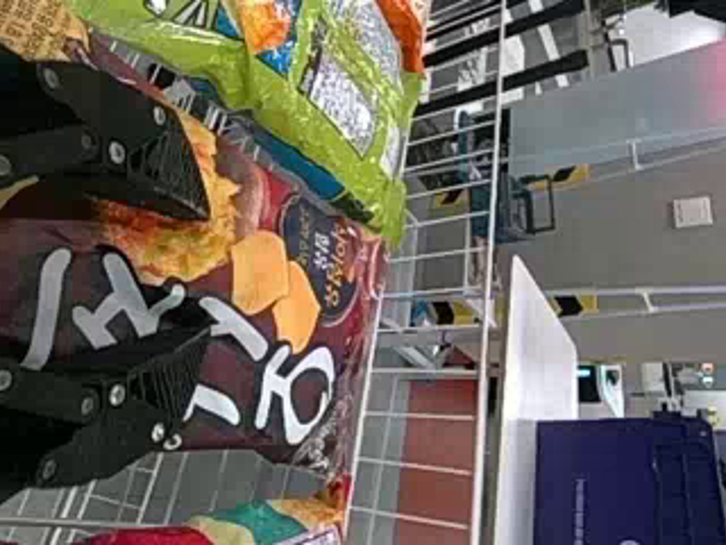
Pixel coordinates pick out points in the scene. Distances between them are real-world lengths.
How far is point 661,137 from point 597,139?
0.254m

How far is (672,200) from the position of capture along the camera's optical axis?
6.319 feet

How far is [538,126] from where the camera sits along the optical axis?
2368 millimetres

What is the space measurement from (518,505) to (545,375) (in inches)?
13.80

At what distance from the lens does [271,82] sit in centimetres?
24.7

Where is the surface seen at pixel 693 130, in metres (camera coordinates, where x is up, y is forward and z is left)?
(0.563, 1.894, -1.311)

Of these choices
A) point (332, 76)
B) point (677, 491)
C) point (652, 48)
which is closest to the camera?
point (332, 76)

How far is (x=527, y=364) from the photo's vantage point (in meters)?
1.104

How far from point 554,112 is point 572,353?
4.585ft

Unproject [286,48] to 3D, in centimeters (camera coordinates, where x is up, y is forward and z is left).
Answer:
(11.5, 25.3, 3.9)

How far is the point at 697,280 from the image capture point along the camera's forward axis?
1765 millimetres

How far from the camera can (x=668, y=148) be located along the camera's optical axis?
204.3 centimetres

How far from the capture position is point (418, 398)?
1694 millimetres

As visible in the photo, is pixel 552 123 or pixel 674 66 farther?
pixel 552 123

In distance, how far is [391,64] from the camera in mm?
336

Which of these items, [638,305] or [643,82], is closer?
[638,305]

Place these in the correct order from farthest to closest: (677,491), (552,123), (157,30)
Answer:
(552,123) → (677,491) → (157,30)

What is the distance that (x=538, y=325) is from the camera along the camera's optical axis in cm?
120.9

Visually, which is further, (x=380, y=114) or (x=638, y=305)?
(x=638, y=305)

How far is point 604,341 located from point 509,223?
94.6 cm

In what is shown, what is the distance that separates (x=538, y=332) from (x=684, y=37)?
12.434 ft

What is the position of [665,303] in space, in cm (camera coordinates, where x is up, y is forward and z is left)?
(-11.6, 180.9, -114.3)

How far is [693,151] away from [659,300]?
0.678 m
